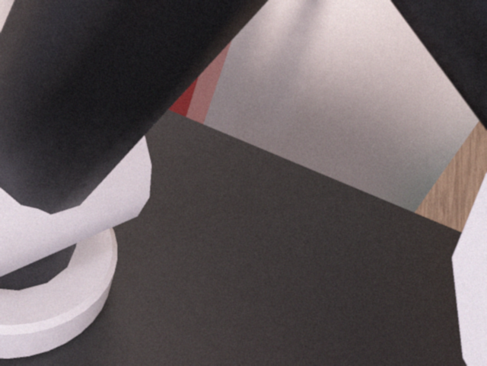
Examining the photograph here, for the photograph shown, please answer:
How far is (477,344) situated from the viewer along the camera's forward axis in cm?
14.1

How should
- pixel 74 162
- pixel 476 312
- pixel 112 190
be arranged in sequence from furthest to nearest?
pixel 112 190
pixel 74 162
pixel 476 312

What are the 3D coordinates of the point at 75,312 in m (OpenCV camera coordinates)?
(-0.105, 0.080, 0.419)

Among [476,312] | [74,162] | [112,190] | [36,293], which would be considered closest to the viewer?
[476,312]

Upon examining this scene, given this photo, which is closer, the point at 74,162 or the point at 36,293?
the point at 74,162

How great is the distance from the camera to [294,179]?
62.1 cm

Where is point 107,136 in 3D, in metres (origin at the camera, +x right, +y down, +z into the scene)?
(-0.058, -0.020, 0.287)

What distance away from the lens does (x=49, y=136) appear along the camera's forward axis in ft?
0.946

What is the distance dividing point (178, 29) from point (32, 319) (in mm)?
247

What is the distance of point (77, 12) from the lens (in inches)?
9.02

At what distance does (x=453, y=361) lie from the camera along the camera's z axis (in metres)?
0.526

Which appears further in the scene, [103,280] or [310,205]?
[310,205]

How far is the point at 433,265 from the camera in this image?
0.596 metres

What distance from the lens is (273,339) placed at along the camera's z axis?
48.9cm

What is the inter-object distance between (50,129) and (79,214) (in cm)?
10.1

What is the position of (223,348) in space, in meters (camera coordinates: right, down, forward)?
(-0.014, 0.116, 0.472)

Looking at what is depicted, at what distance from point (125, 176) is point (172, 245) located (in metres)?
0.145

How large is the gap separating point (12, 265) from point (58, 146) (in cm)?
10.7

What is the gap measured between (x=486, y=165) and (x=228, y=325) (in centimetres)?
94.2

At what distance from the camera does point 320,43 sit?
221.8 cm

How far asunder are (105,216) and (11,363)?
4.54 inches

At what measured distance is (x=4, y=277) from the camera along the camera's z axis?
1.326 feet
